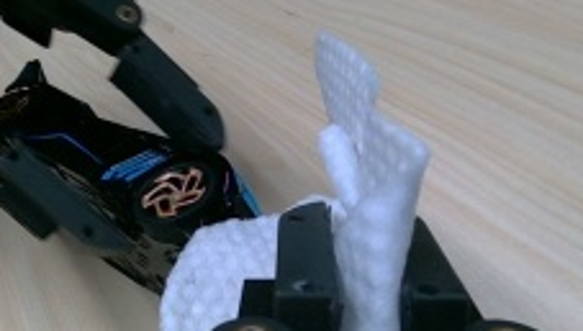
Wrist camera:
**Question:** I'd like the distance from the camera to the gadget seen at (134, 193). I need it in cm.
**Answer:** 14.5 cm

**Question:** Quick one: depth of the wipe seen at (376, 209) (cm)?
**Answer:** 9.1 cm

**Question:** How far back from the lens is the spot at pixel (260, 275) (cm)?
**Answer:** 9.7 cm

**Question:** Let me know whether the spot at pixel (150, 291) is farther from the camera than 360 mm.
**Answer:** nope

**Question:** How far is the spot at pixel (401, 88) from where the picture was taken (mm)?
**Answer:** 260 mm

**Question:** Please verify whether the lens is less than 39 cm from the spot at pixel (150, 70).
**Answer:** yep

